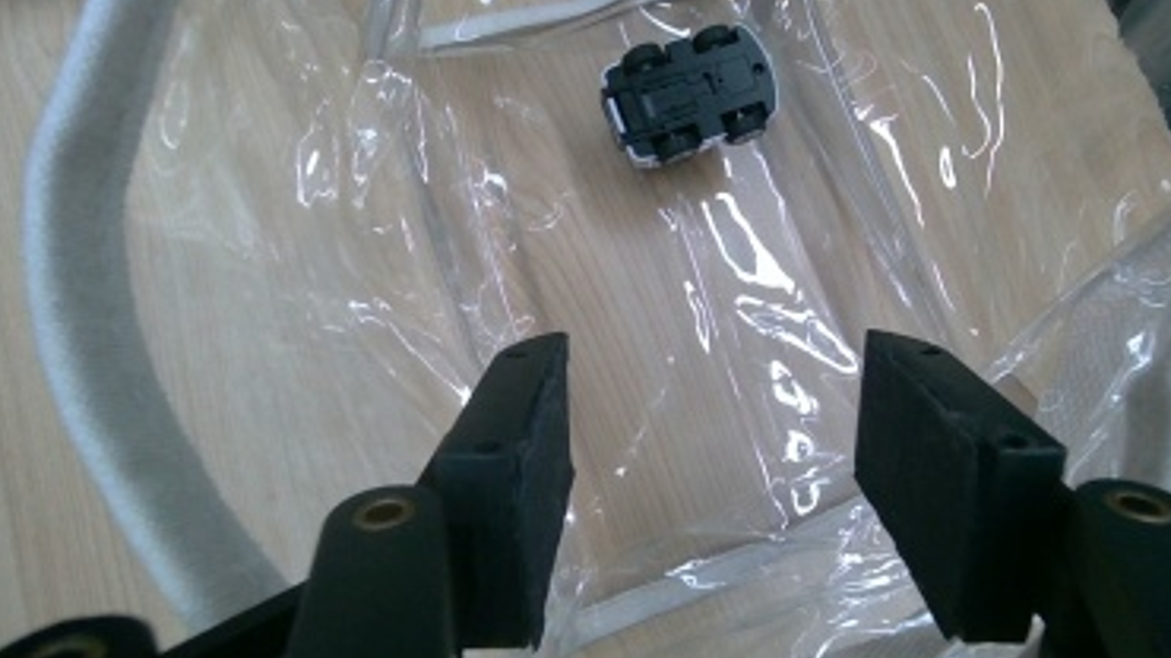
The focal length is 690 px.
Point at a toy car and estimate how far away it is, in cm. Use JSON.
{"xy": [691, 93], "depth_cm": 25.1}
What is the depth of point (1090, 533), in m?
0.06
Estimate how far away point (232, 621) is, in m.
0.06
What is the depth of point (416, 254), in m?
0.27
